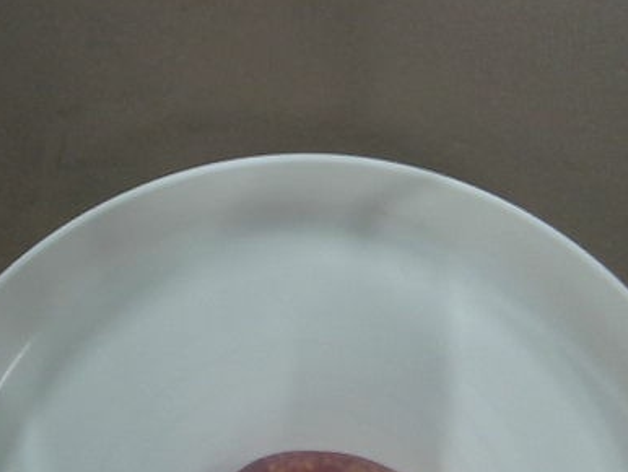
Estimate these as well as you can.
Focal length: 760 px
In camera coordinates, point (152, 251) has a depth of 0.166 m.
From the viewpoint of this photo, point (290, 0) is 0.184 m away.
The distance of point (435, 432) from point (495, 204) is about 0.053 m.
